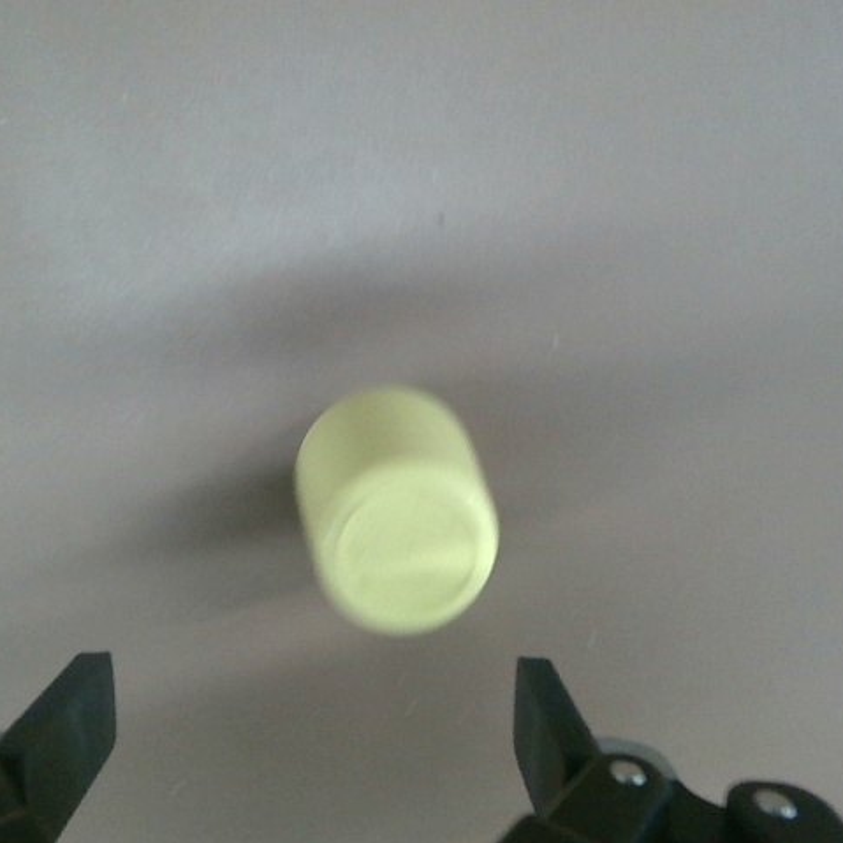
With respect to the fingers, the yellow cup is located on the right.
Projected onto the approach axis, the distance from the fingertips to the yellow cup comes to 4.6 centimeters.
According to the wrist camera, the yellow cup sits relative to the claw's center line at 2.6 centimeters up.
